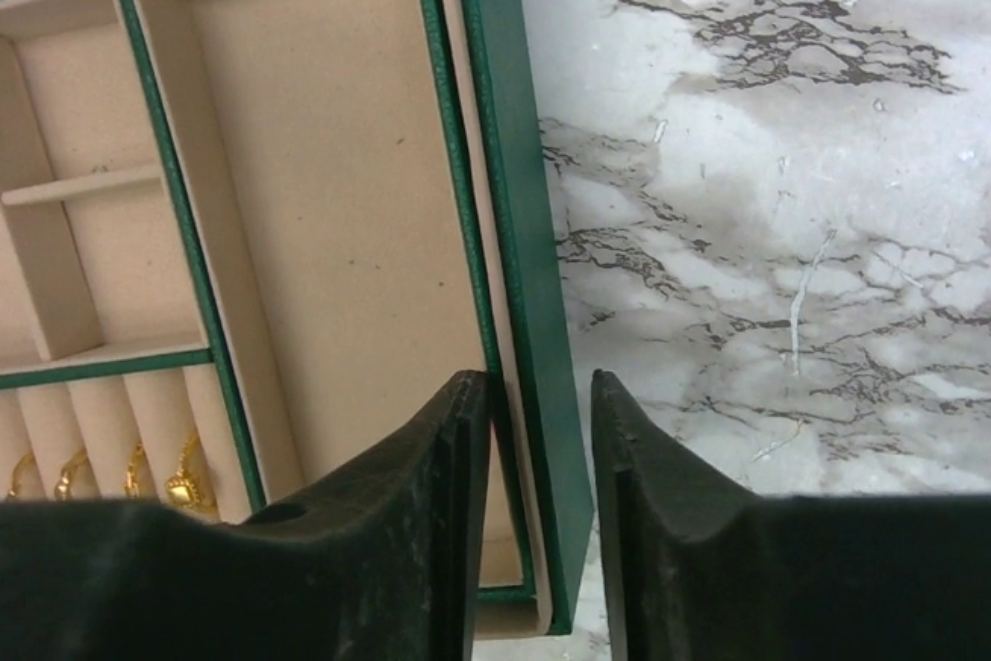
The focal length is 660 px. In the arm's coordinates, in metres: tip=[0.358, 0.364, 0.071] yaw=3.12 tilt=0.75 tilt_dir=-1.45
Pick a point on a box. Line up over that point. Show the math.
Box: at (235, 243)
Going straight down, the gripper lands at: (539, 384)
Offset right in the picture ≈ -0.075 m
Offset up in the picture ≈ 0.032 m
Picture right, in the arm's axes = (cos(yaw), sin(yaw)) = (cos(3.12), sin(3.12)) = (-1.000, 0.022)
Picture up, in the arm's axes = (-sin(yaw), cos(yaw)) = (-0.022, -1.000)
Move = offset right × picture right + offset up × picture up = -0.075 × (-1.000, 0.022) + 0.032 × (-0.022, -1.000) = (0.074, -0.034) m
Goal = tip + move = (0.358, 0.364) + (0.074, -0.034) = (0.432, 0.330) m
Length of the move = √(0.074² + (-0.034)²) = 0.081 m
Lined up to begin with (within 0.02 m)? 0.081 ≥ 0.02, so no
